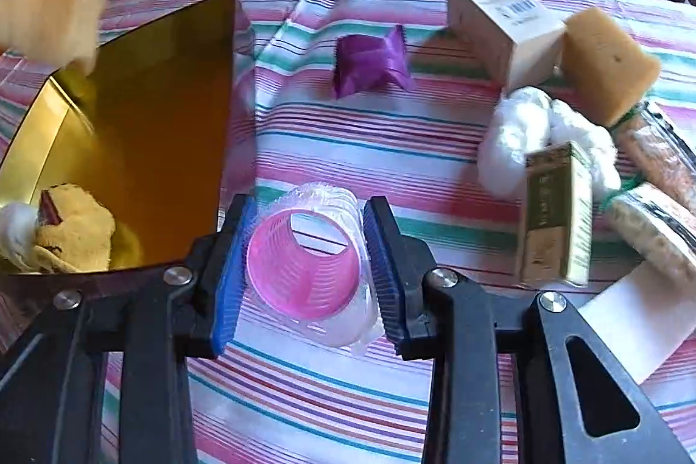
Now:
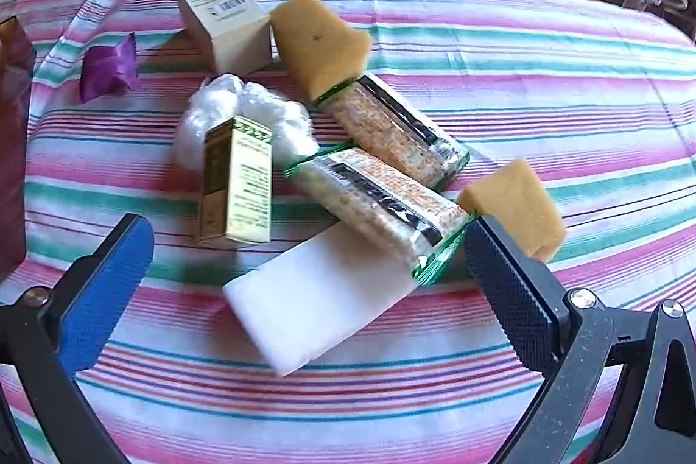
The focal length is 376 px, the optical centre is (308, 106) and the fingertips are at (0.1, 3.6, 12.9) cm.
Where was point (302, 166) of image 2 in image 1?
[615, 201]
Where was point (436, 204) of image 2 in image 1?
out of view
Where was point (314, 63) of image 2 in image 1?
[617, 86]
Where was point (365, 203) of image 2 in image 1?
[679, 246]
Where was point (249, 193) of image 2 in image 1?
[582, 231]
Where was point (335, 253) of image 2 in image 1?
[640, 296]
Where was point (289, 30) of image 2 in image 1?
[589, 46]
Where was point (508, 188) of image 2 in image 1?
out of view
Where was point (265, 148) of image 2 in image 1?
[588, 179]
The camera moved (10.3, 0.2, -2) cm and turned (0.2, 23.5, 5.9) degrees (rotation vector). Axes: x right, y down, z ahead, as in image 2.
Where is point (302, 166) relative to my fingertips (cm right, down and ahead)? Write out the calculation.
In image 1: (615, 201)
Lens distortion: too large to triangulate
Depth ≈ 22.4 cm
Right of the camera = (x - centre x) * depth / focal length = (302 - 308) * 22.4 / 376 = -0.4 cm
Down from the camera = (y - centre y) * depth / focal length = (166 - 106) * 22.4 / 376 = 3.6 cm
Offset = (right, down, depth) - fingertips = (-0.4, 3.6, 22.4) - (0.1, 3.6, 12.9) = (-0.5, 0.0, 9.5) cm
If I closed now, would that point be between the fingertips? no
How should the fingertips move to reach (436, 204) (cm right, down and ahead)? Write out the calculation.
In image 1: out of view, so can't triangulate
Depth ≈ 18.7 cm
Right of the camera ≈ 6.8 cm
Down from the camera ≈ 5.2 cm
Offset = (right, down, depth) - fingertips = (6.8, 5.2, 18.7) - (0.1, 3.6, 12.9) = (6.7, 1.6, 5.8) cm
If I closed now, would that point be between the fingertips? no
